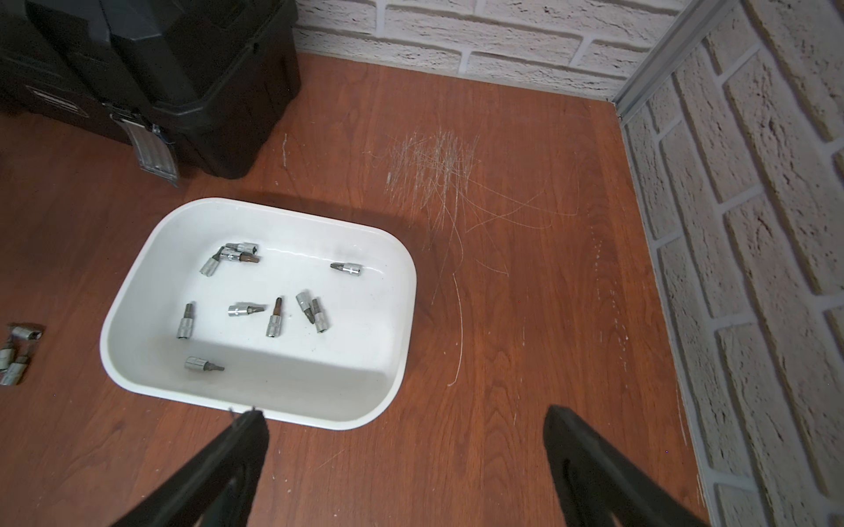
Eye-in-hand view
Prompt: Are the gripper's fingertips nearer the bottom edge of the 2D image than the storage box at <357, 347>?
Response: yes

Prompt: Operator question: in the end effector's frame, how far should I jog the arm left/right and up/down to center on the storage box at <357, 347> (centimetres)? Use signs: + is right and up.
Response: [-5.4, -12.5]

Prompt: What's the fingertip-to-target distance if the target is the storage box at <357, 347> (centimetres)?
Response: 22.1

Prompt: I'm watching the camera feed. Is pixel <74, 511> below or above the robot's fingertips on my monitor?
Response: below

